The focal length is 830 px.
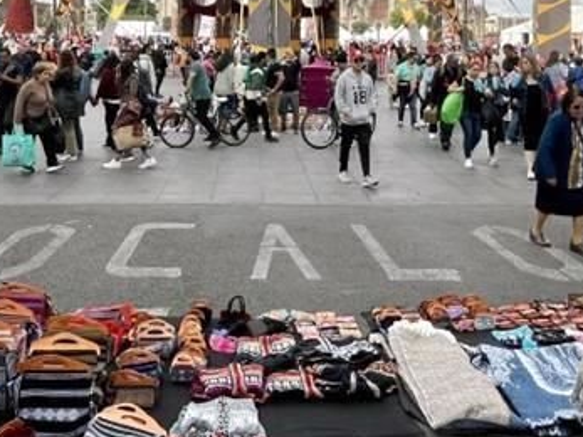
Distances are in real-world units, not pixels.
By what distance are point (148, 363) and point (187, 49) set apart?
94.5 ft

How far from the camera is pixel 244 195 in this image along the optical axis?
33.6ft

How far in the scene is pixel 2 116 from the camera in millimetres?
12830

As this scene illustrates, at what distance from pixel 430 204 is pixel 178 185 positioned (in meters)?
3.25

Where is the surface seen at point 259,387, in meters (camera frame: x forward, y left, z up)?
(4.63, 0.18, -0.88)

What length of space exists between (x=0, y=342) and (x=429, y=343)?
2438 millimetres

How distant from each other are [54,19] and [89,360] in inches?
1528

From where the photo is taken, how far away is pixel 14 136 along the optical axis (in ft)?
37.9

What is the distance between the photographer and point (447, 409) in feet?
14.4

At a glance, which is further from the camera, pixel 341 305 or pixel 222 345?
pixel 341 305

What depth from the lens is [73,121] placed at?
41.8 ft

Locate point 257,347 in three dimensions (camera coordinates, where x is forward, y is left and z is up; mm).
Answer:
(5085, 208, -742)

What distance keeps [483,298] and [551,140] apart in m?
1.92

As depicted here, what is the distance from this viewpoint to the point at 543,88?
12372mm

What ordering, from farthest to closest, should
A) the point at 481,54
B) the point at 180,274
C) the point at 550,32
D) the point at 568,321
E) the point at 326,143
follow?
the point at 550,32, the point at 481,54, the point at 326,143, the point at 180,274, the point at 568,321

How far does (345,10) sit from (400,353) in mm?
71124

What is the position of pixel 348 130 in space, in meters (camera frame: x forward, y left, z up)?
(10.75, -0.73, 1.16)

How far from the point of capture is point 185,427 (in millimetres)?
4114

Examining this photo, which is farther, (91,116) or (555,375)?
(91,116)

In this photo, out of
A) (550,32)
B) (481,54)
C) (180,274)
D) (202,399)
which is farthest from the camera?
(550,32)

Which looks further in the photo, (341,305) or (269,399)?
(341,305)

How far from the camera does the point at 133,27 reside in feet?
177

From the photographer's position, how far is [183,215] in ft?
29.6
